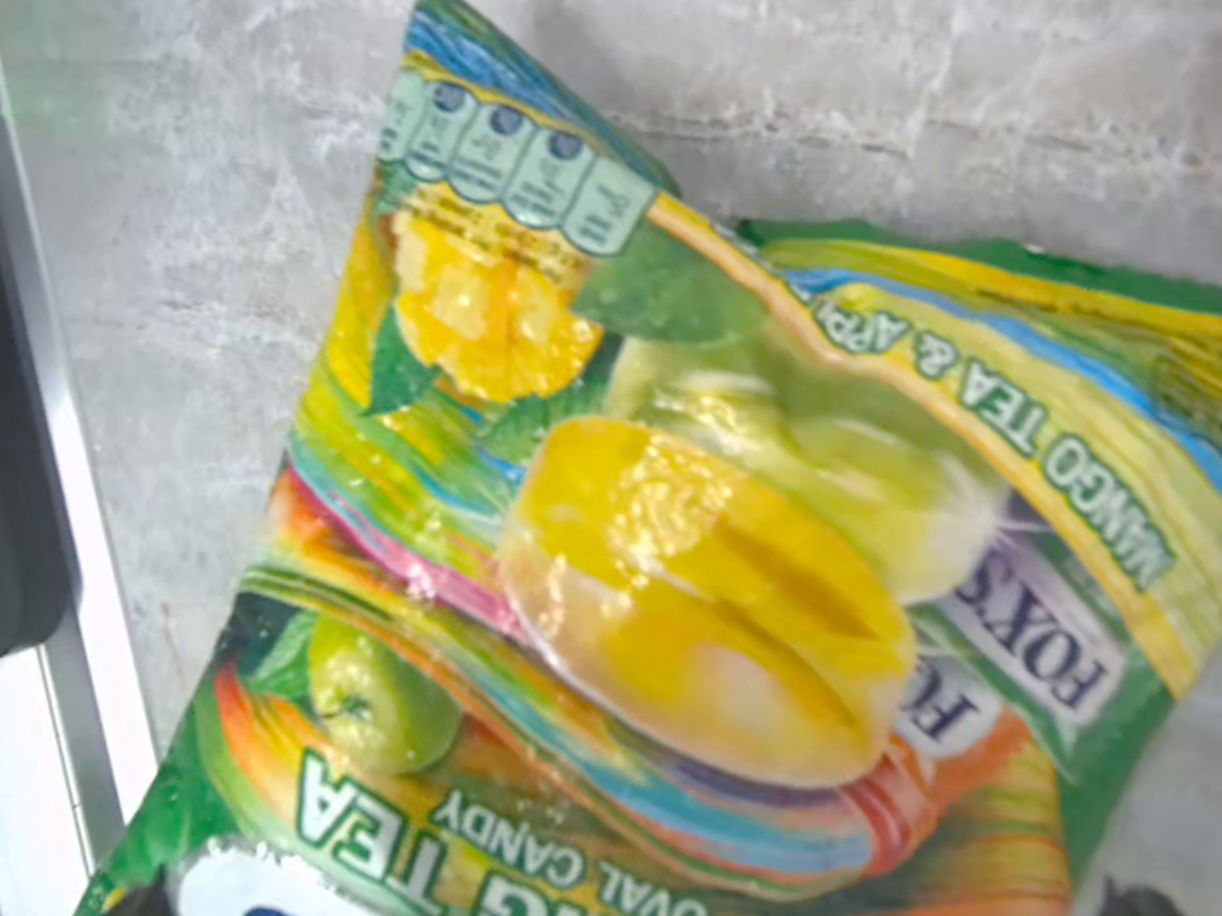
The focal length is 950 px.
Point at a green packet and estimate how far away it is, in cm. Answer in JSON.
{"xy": [747, 583], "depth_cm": 10.7}
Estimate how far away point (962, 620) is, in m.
0.107
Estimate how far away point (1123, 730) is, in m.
0.115
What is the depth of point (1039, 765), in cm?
11.2
